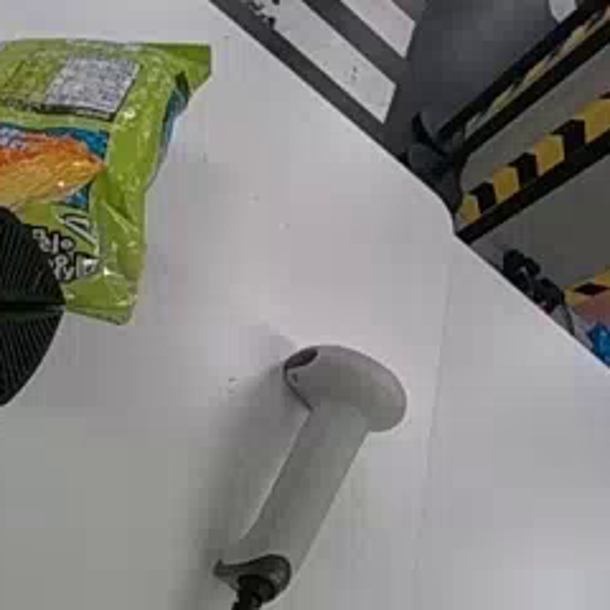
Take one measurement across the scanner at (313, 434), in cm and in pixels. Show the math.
Physical size: about 14.7 cm
Opposite edges: (217, 576), (367, 356)
Size in pixels = sqrt((367 - 217)^2 + (576 - 356)^2) = 266 px
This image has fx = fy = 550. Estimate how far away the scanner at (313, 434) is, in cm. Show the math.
Distance from the camera = focal length * physical size / size in pixels = 550 * 14.7 / 266 = 30.4 cm
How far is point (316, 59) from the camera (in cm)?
232.9
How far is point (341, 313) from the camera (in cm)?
45.1
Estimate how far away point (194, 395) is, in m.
0.345
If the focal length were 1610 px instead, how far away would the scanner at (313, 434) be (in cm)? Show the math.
Distance from the camera = focal length * physical size / size in pixels = 1610 * 14.7 / 266 = 89.0 cm
